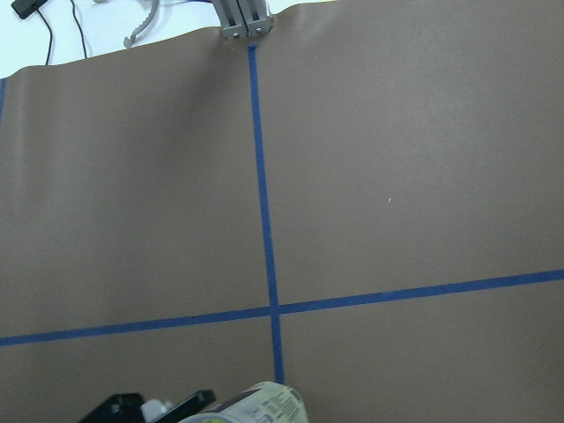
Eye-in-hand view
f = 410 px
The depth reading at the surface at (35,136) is 59 cm.
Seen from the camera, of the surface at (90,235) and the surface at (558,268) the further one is the surface at (90,235).
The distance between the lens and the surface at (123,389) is 46 cm.
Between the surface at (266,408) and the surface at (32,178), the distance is 47 cm.
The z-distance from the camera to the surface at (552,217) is 43 cm.
